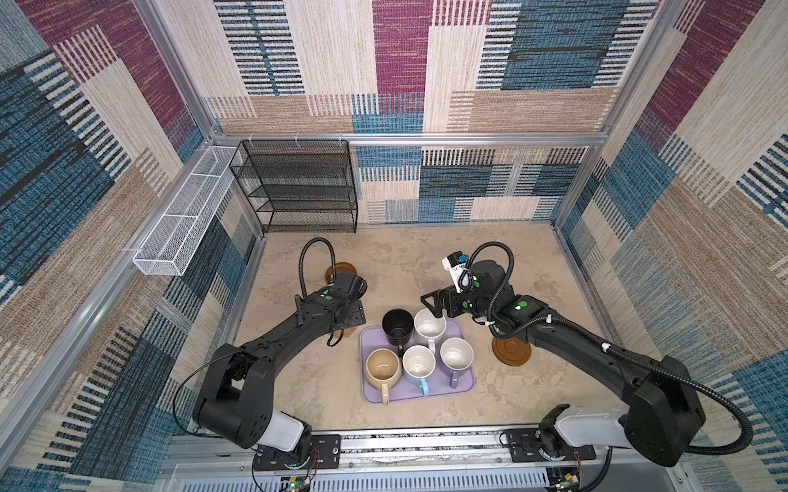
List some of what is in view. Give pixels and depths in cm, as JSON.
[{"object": "black mug", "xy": [398, 326], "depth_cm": 93.1}, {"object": "black wire mesh shelf", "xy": [292, 185], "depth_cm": 112.1}, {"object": "white mug blue handle", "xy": [419, 363], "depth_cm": 86.8}, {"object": "white mug lilac handle", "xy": [456, 354], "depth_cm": 88.1}, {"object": "white wire mesh basket", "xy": [168, 248], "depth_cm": 71.4}, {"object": "beige mug", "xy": [383, 366], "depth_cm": 86.9}]
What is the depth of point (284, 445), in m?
0.607
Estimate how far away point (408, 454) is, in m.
0.757
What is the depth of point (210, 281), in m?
0.948
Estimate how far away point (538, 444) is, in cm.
74.6
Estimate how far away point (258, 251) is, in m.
1.203
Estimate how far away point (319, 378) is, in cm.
86.7
